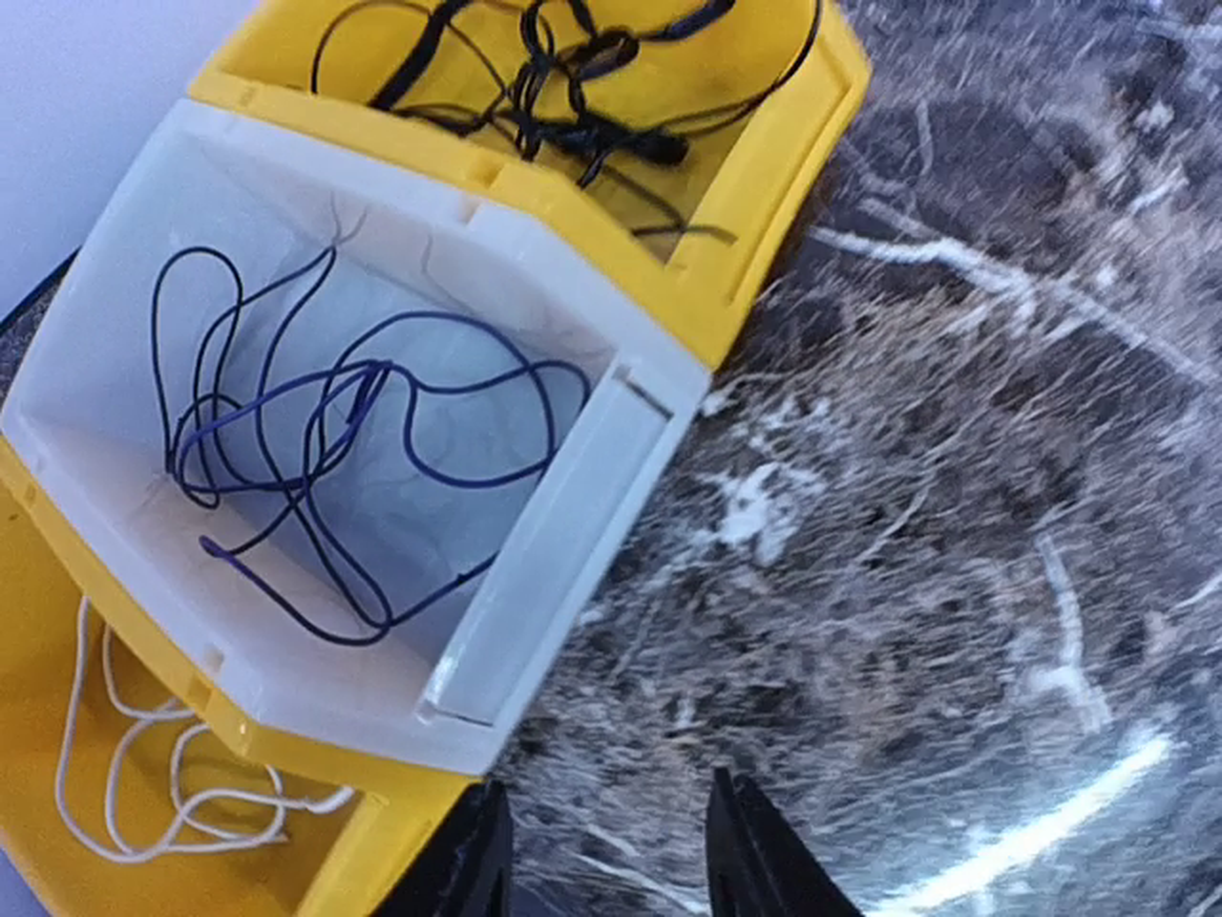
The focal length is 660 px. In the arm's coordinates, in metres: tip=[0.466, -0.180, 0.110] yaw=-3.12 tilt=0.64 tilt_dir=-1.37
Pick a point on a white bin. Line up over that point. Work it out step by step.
White bin: pixel (434, 696)
Going straight down, the gripper lands at: (651, 710)
Gap right in the picture ≈ -0.047 m
Gap up in the picture ≈ 0.011 m
Picture right, in the arm's axes = (cos(yaw), sin(yaw)) = (cos(-3.12), sin(-3.12)) = (-1.000, -0.022)
Picture up, in the arm's axes = (-sin(yaw), cos(yaw)) = (0.022, -1.000)
Move = gap right × picture right + gap up × picture up = -0.047 × (-1.000, -0.022) + 0.011 × (0.022, -1.000) = (0.047, -0.010) m
New position = tip + move = (0.466, -0.180) + (0.047, -0.010) = (0.513, -0.190) m
Length of the move = √(0.047² + (-0.010)²) = 0.048 m
Lined up before the move (within 0.02 m)? 0.048 ≥ 0.02, so no
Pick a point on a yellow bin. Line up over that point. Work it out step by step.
Yellow bin: pixel (745, 180)
Going straight down, the gripper lands at: (651, 710)
Gap right in the picture ≈ 0.034 m
Gap up in the picture ≈ 0.137 m
Picture right, in the arm's axes = (cos(yaw), sin(yaw)) = (cos(-3.12), sin(-3.12)) = (-1.000, -0.022)
Picture up, in the arm's axes = (-sin(yaw), cos(yaw)) = (0.022, -1.000)
Move = gap right × picture right + gap up × picture up = 0.034 × (-1.000, -0.022) + 0.137 × (0.022, -1.000) = (-0.031, -0.138) m
New position = tip + move = (0.466, -0.180) + (-0.031, -0.138) = (0.435, -0.318) m
Length of the move = √((-0.031)² + (-0.138)²) = 0.141 m
Lined up before the move (within 0.02 m)? 0.141 ≥ 0.02, so no
